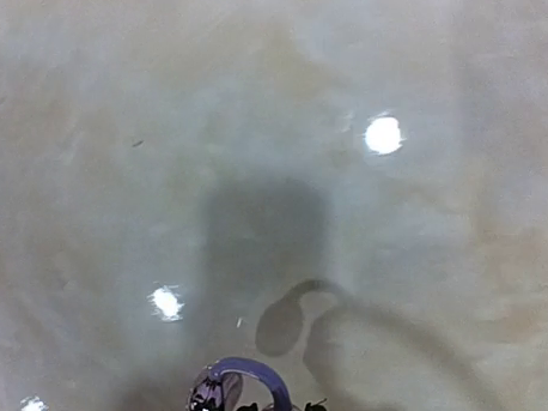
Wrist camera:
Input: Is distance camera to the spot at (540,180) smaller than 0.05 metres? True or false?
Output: false
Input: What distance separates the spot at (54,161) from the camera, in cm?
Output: Estimated at 13.0 centimetres.
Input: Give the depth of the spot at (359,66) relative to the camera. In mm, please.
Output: The spot at (359,66) sits about 117 millimetres away.
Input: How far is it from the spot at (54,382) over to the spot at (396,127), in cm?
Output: ~15.5 centimetres
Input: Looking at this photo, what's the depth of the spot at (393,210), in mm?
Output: 117 millimetres or so.
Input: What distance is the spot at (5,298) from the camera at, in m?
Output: I'd estimate 0.136 metres.
